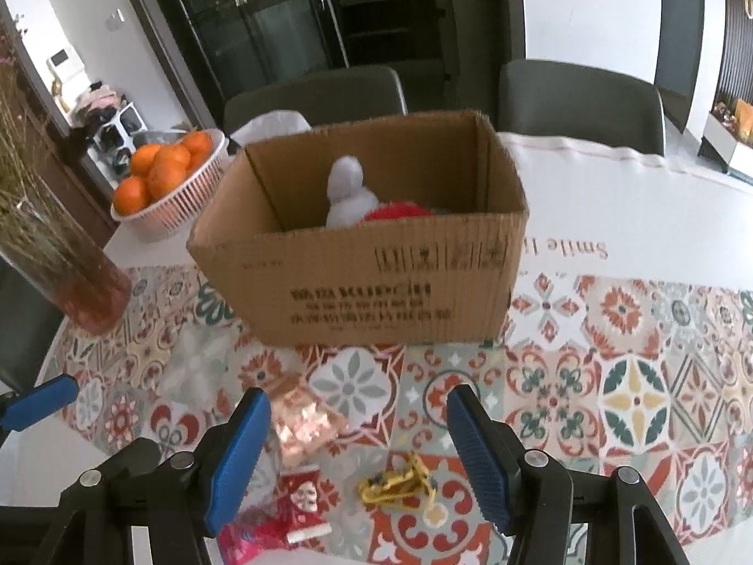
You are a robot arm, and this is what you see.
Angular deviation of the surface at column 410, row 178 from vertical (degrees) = 4
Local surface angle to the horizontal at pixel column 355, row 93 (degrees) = 65
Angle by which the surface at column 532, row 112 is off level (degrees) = 61
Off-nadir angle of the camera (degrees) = 38
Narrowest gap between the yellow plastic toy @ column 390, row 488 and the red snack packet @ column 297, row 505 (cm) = 3
